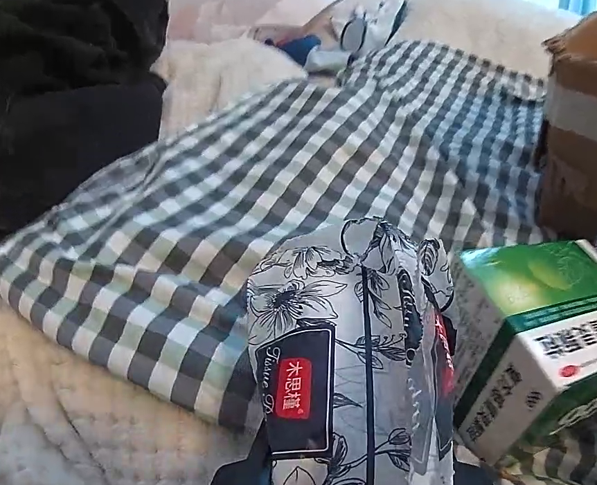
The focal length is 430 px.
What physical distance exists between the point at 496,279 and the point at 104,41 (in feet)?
1.244

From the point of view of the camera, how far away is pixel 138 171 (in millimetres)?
249

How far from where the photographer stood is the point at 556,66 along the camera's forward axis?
0.210 metres

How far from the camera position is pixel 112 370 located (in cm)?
14.2

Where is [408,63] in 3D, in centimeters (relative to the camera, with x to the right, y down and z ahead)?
(12.2, -21.9, 46.8)

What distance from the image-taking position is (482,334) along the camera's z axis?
156 millimetres

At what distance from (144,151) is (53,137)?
6.7 centimetres

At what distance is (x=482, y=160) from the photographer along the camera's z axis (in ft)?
1.106

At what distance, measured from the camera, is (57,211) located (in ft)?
0.664

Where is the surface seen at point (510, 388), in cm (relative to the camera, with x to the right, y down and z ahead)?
(8.0, 5.4, 14.1)

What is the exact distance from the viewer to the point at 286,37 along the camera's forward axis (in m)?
0.593

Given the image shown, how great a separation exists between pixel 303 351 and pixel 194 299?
85 millimetres

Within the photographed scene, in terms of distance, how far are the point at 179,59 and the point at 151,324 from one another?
0.404m

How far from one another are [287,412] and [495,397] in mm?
104

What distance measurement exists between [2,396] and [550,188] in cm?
34.8

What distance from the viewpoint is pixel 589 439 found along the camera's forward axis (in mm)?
172

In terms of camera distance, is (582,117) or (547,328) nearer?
(547,328)

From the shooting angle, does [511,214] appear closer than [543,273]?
No

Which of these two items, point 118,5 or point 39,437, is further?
point 118,5

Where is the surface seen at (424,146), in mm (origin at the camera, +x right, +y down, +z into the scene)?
(92, -75, 306)

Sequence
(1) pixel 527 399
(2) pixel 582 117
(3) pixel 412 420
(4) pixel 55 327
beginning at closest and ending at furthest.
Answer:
(3) pixel 412 420 → (1) pixel 527 399 → (4) pixel 55 327 → (2) pixel 582 117

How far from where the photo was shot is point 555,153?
243 mm

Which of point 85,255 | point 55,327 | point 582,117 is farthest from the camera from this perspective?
point 582,117
